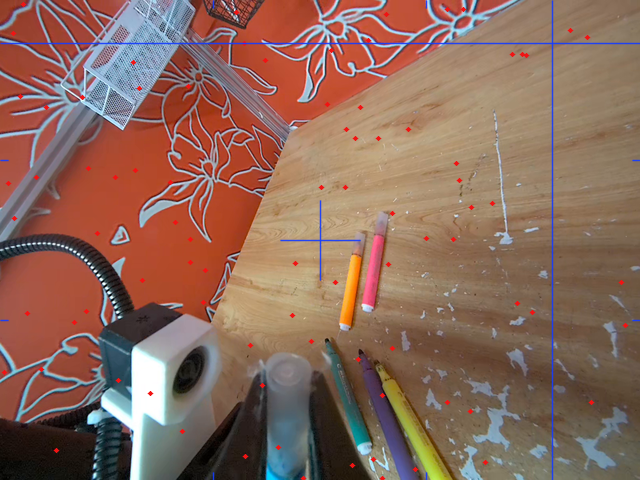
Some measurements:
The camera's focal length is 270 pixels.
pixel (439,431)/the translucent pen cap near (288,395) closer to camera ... The translucent pen cap near (288,395).
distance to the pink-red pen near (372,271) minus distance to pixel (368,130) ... -172 millimetres.
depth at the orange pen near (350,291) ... 378 millimetres.
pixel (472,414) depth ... 248 millimetres.
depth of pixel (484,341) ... 265 millimetres.
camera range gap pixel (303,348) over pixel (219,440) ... 248 millimetres.
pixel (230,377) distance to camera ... 486 millimetres.
